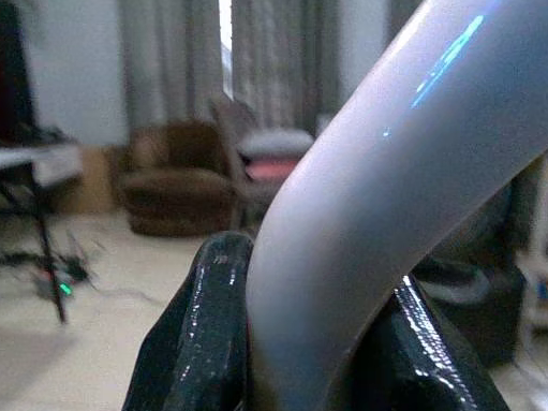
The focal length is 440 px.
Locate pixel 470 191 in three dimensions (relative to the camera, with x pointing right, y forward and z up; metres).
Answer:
(0.027, 0.061, 0.002)

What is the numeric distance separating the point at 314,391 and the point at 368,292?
18 millimetres

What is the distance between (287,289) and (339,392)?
0.81 inches

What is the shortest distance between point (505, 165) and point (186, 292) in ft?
0.17

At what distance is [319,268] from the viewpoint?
0.198 feet

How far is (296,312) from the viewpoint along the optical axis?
0.06 metres

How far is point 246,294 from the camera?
6.8 centimetres

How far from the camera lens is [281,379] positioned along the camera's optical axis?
6.6 cm

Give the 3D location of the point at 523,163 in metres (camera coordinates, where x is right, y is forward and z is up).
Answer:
(0.037, 0.065, 0.006)

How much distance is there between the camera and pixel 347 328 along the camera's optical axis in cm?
6.3

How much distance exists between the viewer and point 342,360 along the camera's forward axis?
0.07 meters

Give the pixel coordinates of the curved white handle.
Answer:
[372,203]

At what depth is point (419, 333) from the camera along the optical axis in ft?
0.20

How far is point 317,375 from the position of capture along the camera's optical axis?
0.07 m
